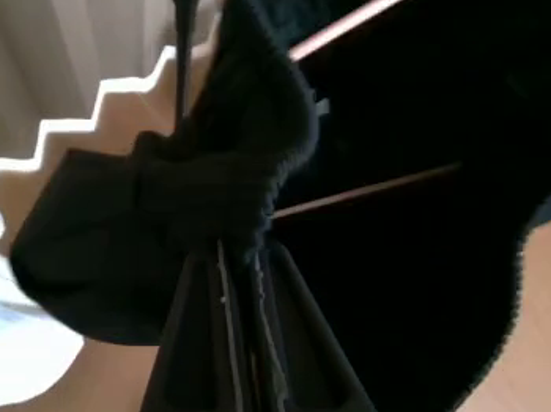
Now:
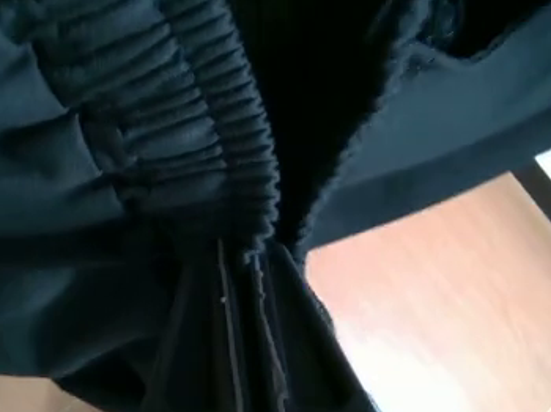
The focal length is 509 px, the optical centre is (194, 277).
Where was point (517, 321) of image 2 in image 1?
out of view
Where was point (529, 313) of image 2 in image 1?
out of view
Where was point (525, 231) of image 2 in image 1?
out of view
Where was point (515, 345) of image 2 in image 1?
out of view
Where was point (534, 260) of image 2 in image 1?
out of view
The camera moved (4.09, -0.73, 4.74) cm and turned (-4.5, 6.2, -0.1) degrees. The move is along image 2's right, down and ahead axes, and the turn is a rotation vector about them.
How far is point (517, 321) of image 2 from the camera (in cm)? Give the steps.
Match in image 1: out of view, so can't triangulate
Estimated depth ≈ 136.8 cm
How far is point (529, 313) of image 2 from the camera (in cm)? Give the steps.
Match in image 1: out of view, so can't triangulate
Estimated depth ≈ 137.6 cm
